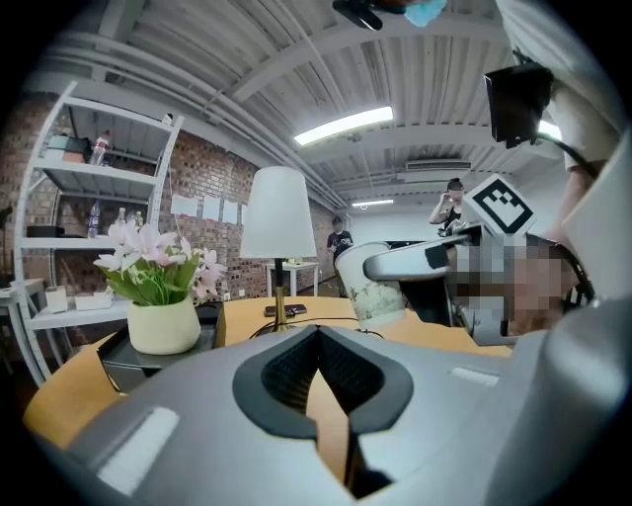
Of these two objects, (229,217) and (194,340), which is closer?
(194,340)

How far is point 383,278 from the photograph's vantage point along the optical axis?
0.130 meters

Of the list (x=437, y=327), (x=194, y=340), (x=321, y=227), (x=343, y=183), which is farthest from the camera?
(x=321, y=227)

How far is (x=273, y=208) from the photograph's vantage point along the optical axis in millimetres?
239

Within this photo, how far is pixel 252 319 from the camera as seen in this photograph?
43.6 centimetres

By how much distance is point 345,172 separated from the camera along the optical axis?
337.2cm

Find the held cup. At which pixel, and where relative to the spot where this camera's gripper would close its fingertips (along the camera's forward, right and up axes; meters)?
(381, 289), offset (0.026, 0.057, 0.018)

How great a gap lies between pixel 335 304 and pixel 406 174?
3.298m

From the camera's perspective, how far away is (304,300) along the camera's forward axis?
64.7 cm

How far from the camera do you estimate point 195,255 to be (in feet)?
0.661

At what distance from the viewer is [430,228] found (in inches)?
158.99

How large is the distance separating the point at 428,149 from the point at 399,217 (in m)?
2.523

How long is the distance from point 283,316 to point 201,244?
66.30 inches

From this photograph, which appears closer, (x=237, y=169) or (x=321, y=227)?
(x=237, y=169)

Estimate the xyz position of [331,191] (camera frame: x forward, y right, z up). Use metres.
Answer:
(3.622, 0.426, 1.581)

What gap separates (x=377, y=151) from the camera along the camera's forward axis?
8.201 ft

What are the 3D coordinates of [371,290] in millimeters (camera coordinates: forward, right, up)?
(140, 56, -36)

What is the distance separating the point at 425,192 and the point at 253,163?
16.231ft
